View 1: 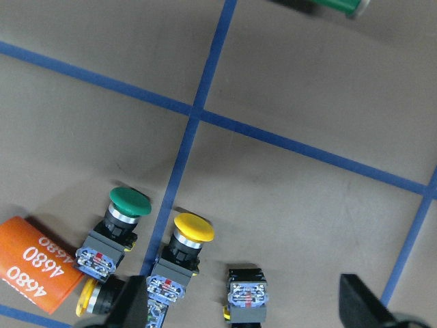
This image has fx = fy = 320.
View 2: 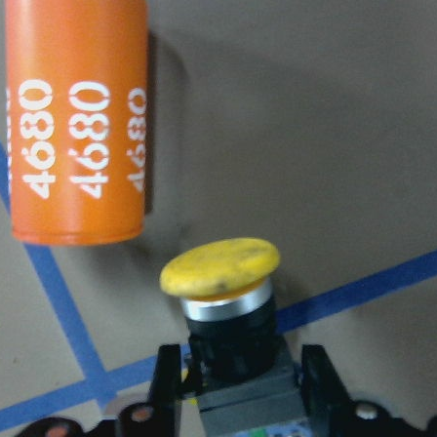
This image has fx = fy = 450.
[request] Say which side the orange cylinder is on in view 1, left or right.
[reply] Left.
